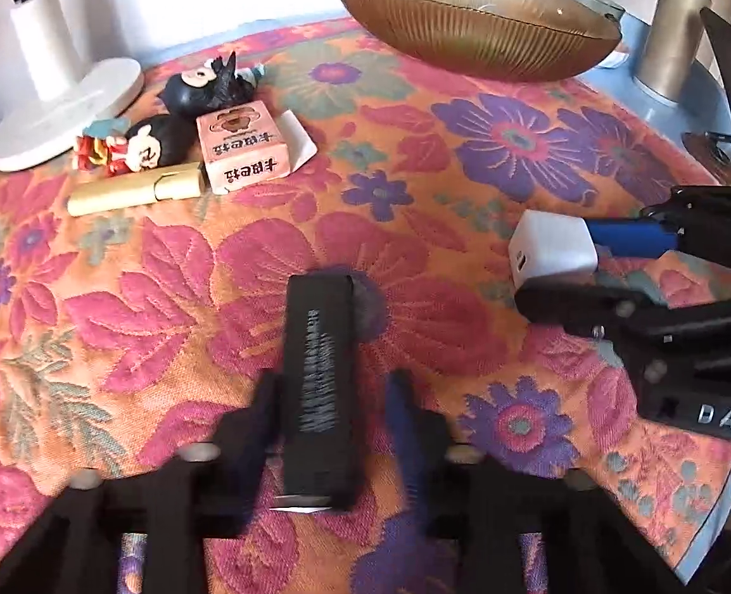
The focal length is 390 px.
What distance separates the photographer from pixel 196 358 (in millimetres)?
129

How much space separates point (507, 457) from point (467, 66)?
0.26 m

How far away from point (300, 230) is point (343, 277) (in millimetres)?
42

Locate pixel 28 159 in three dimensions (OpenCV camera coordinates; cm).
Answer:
(-23.9, -9.7, 18.7)

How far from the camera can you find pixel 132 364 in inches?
4.94

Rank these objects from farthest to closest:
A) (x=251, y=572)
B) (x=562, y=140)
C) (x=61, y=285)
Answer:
(x=562, y=140) > (x=61, y=285) > (x=251, y=572)

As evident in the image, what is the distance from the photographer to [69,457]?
10.1cm

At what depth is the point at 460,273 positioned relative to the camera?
158mm

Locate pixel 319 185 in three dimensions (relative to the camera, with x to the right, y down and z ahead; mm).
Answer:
(-22, -54, 184)

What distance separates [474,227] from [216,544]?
16.3 cm

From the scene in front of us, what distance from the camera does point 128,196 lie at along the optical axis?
0.17 metres

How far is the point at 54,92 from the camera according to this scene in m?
0.23

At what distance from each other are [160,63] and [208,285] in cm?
27.7

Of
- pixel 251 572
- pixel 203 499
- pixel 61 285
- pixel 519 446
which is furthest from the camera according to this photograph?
pixel 61 285

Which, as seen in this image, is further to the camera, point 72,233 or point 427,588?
point 72,233

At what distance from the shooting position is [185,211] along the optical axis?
6.74 inches

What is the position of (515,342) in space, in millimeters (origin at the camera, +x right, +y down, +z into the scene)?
(57, 18, 141)

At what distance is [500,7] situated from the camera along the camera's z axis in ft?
1.12

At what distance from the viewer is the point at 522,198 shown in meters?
0.19

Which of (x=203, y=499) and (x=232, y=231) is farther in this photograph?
(x=232, y=231)

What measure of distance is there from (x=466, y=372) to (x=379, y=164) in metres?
0.12

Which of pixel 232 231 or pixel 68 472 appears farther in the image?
pixel 232 231

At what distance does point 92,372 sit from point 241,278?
72mm
